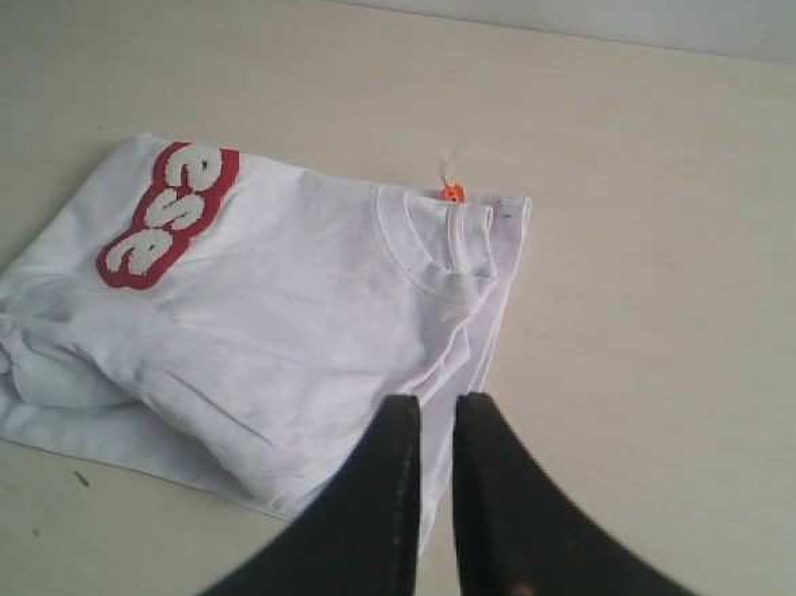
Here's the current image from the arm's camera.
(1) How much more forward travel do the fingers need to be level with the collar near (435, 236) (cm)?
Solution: 31.5 cm
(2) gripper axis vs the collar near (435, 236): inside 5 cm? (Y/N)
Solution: N
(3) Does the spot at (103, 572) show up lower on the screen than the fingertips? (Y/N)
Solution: Y
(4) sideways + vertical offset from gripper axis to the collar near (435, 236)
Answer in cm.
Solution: right by 0.4 cm; down by 6.6 cm
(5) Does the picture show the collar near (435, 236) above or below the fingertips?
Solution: above
